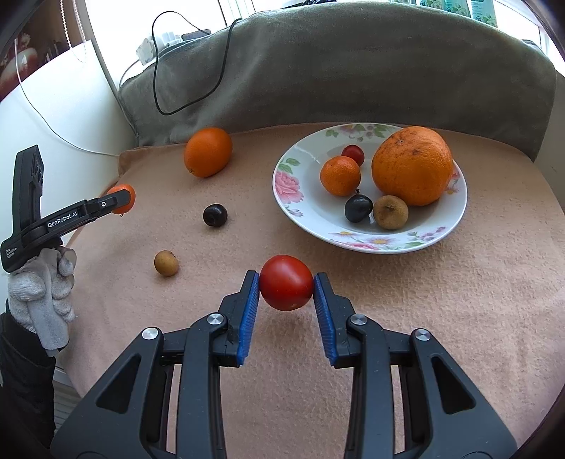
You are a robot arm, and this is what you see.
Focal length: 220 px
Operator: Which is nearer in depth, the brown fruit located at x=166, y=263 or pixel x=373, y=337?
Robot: pixel x=373, y=337
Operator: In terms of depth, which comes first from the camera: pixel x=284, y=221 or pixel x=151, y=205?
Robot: pixel x=284, y=221
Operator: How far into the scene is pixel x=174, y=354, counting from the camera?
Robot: about 6.2 cm
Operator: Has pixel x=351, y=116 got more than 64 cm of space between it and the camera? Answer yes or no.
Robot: no
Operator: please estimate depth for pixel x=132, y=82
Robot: about 30.7 cm
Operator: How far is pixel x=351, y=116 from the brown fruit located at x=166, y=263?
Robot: about 28.6 cm
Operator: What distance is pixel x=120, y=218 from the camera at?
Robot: about 28.8 cm
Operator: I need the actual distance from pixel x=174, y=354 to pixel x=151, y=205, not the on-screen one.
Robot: about 28.2 cm
